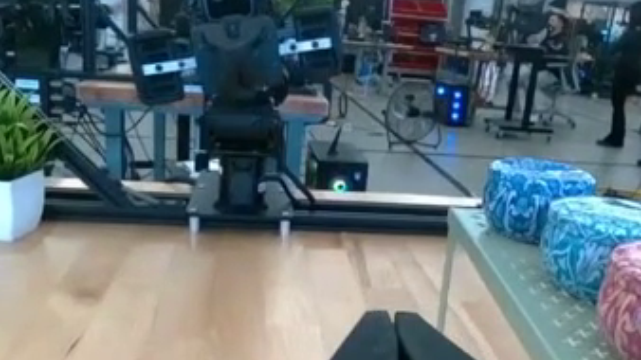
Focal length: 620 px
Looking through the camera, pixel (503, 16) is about 481.4 cm away.
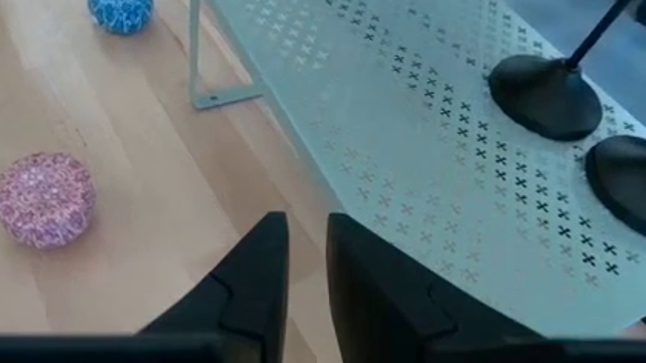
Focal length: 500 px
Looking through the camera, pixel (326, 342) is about 34.3 cm away.
